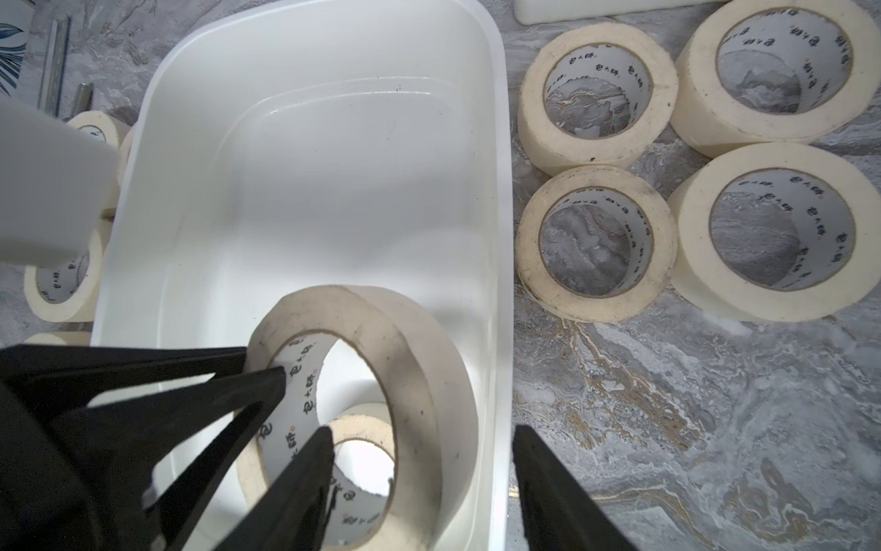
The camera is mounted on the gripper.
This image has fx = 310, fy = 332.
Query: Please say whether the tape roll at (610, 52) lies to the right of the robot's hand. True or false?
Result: True.
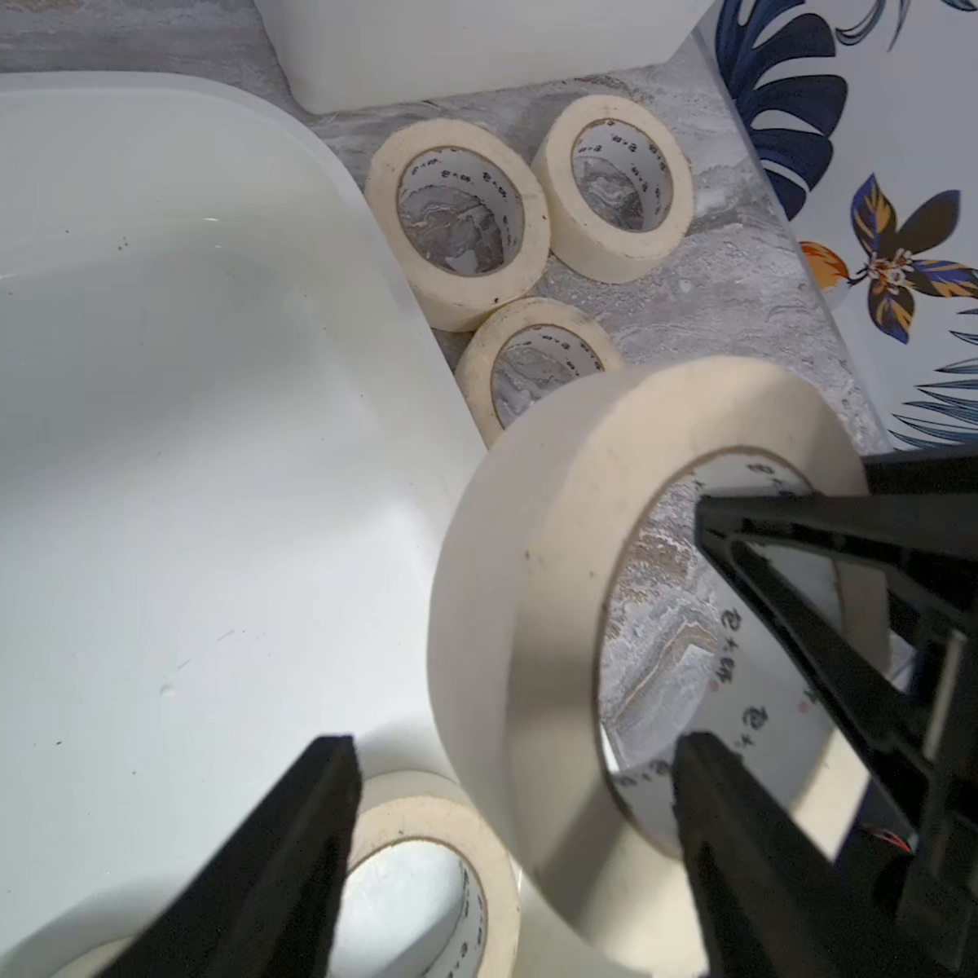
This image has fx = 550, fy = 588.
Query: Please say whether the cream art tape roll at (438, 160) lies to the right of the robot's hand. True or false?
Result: False.
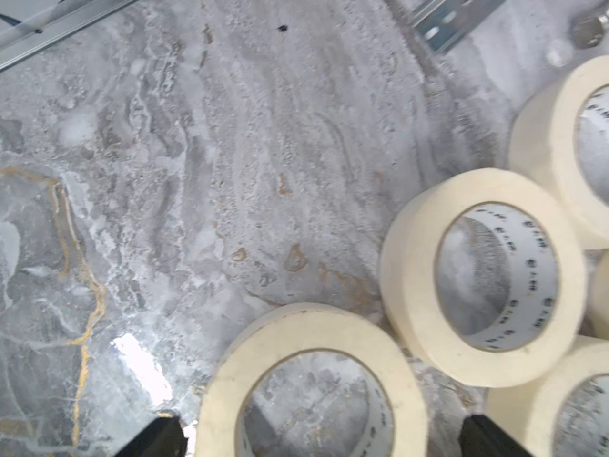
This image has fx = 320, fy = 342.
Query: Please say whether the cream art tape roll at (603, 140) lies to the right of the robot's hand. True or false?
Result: True.
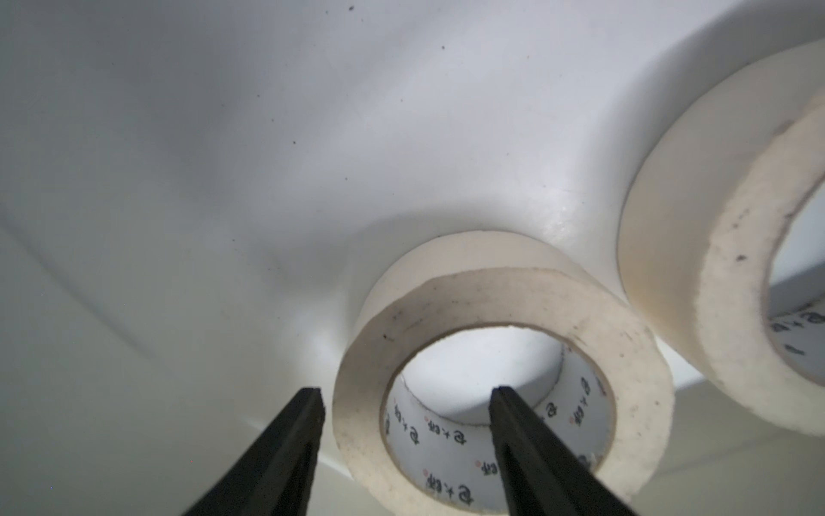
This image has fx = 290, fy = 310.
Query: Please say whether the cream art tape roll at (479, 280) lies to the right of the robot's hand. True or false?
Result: True.
